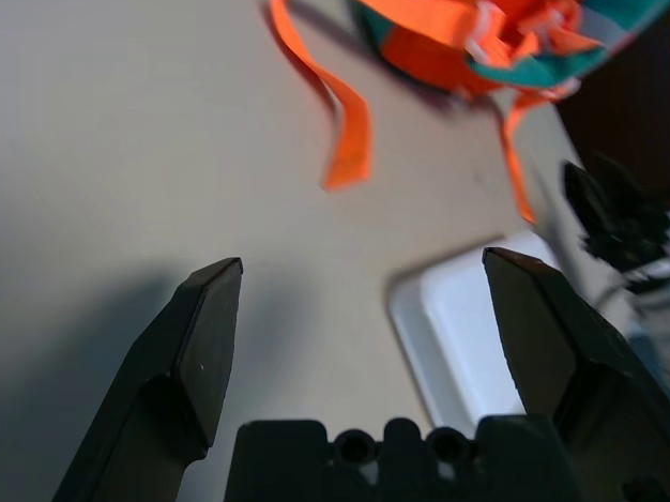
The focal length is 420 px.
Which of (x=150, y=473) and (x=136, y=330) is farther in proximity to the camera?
(x=136, y=330)

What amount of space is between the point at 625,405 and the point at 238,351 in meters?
0.116

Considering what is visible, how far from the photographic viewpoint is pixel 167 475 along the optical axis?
7.6cm

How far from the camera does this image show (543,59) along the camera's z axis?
30.3 cm

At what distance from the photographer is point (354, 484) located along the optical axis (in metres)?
0.055

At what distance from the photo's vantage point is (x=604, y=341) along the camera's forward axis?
0.075m

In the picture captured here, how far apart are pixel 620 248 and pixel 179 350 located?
42.0 centimetres

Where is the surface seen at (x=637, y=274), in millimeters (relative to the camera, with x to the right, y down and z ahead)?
(278, 22, 386)

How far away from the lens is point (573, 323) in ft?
0.263

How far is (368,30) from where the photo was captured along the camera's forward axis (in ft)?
1.019

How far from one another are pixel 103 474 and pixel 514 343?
8.7 centimetres

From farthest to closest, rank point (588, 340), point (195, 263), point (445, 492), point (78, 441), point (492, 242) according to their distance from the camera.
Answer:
point (492, 242) → point (195, 263) → point (78, 441) → point (588, 340) → point (445, 492)

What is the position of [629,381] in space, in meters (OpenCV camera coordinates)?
(0.048, 0.021, 0.068)

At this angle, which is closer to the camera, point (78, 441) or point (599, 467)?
point (599, 467)

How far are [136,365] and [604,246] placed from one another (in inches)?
16.75

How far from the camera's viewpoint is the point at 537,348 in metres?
0.089

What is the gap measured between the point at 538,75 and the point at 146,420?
13.05 inches

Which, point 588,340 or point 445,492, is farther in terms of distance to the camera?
point 588,340

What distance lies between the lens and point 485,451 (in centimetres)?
5.9

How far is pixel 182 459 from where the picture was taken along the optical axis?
0.082 metres

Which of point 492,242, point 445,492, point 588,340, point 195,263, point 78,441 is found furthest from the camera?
point 492,242

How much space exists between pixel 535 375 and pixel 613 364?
0.068 feet

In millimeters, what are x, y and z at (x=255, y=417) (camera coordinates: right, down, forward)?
(-28, 58, 146)
